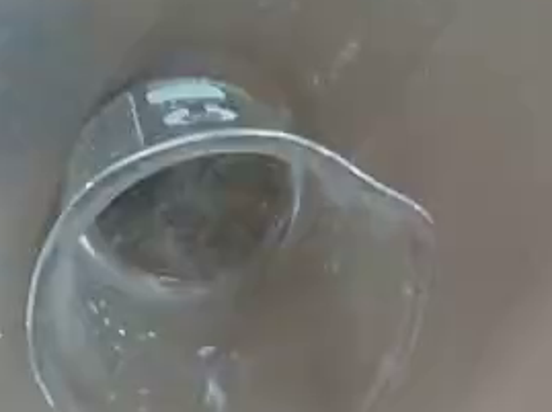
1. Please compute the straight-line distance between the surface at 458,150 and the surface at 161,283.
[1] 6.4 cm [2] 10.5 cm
2
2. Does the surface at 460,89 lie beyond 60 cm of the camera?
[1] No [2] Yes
1
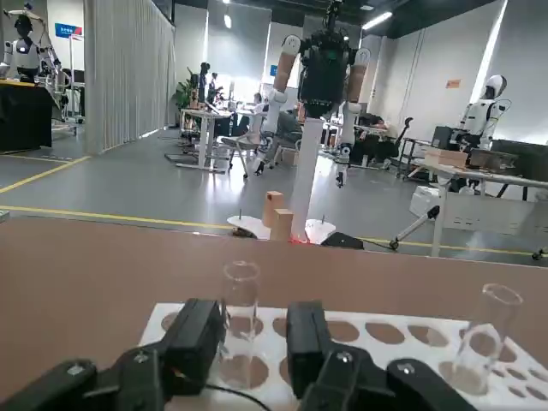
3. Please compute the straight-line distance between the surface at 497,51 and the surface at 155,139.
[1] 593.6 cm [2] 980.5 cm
1
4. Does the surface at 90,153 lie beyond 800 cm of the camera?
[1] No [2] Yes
1
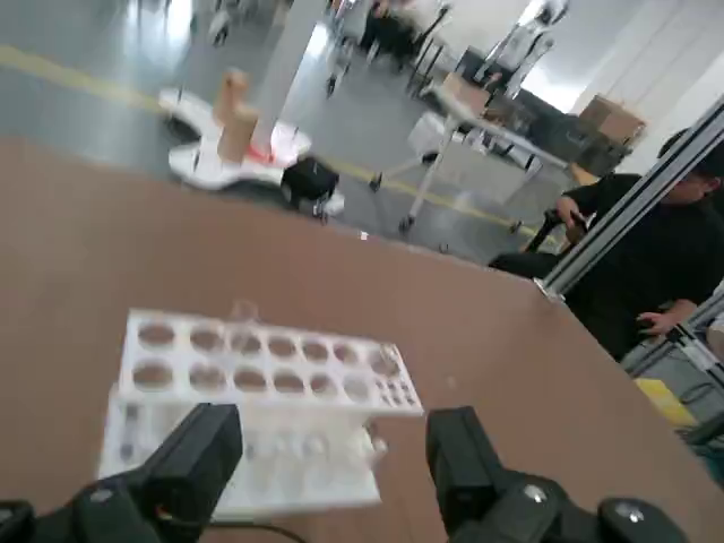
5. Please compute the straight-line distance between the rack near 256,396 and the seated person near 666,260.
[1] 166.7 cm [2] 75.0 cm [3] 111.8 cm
1
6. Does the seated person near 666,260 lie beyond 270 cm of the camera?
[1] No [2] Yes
1
